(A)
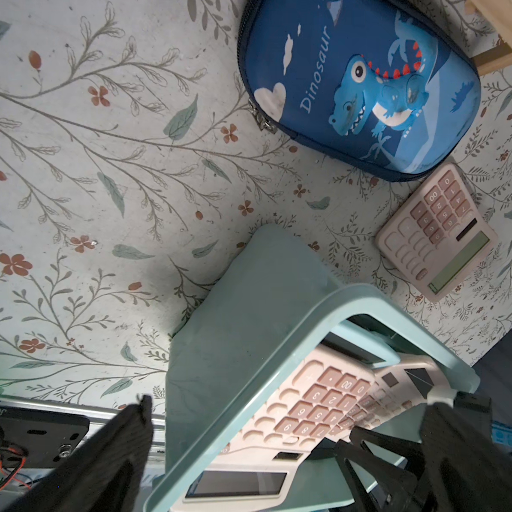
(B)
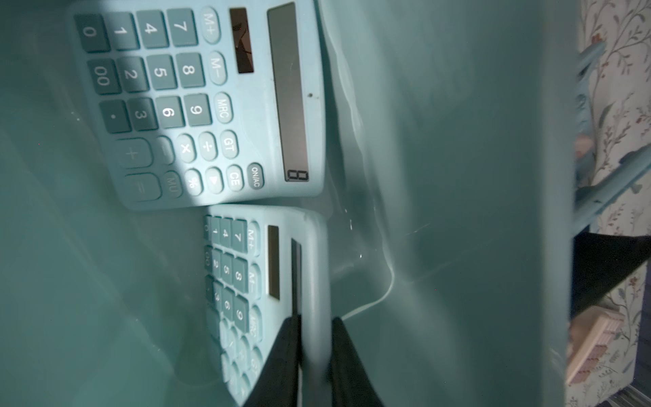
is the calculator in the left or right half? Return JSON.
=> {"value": "left"}
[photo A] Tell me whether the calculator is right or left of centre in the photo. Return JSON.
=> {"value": "right"}
